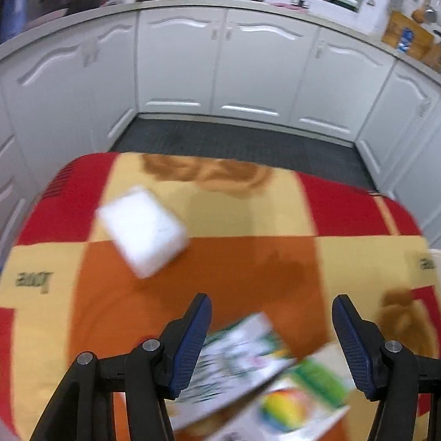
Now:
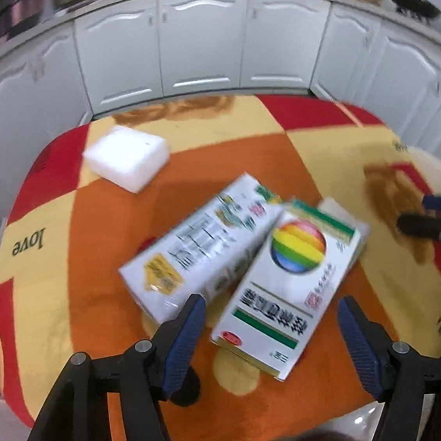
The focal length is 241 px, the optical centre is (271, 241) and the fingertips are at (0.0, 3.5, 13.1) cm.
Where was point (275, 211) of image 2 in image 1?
[276, 366]
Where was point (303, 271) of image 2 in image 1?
[282, 431]
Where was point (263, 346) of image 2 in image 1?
out of view
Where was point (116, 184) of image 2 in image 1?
[126, 258]
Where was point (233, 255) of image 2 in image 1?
[227, 400]
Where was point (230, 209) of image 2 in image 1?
[232, 355]
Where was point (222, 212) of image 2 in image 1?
[224, 358]
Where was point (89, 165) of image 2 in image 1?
[101, 224]
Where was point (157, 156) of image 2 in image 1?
[170, 246]
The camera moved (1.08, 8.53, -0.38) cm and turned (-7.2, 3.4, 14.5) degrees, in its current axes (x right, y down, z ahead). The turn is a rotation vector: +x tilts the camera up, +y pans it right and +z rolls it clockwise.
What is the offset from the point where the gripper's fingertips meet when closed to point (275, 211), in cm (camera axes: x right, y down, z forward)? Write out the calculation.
Same point in image 1: (276, 366)
Lens distortion: too large to triangulate
Depth ≈ 16.6 cm
Right of the camera = (x - centre x) * depth / focal length = (275 - 271) * 16.6 / 241 = 0.3 cm
Down from the camera = (y - centre y) * depth / focal length = (211 - 241) * 16.6 / 241 = -2.1 cm
From the fingertips = (right, down, depth) - fingertips = (0.3, -2.1, 16.6) - (0.0, 3.5, 13.1) = (0.3, -5.6, 3.5) cm
Between the fingers? no
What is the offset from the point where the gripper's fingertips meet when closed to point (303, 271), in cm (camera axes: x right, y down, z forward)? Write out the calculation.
Same point in image 1: (282, 431)
Lens distortion: too large to triangulate
Depth ≈ 14.1 cm
Right of the camera = (x - centre x) * depth / focal length = (303 - 271) * 14.1 / 241 = 1.9 cm
Down from the camera = (y - centre y) * depth / focal length = (271 - 241) * 14.1 / 241 = 1.8 cm
From the fingertips = (right, down, depth) - fingertips = (1.9, 1.8, 14.1) - (0.0, 3.5, 13.1) = (1.9, -1.7, 1.0) cm
Between the fingers? maybe
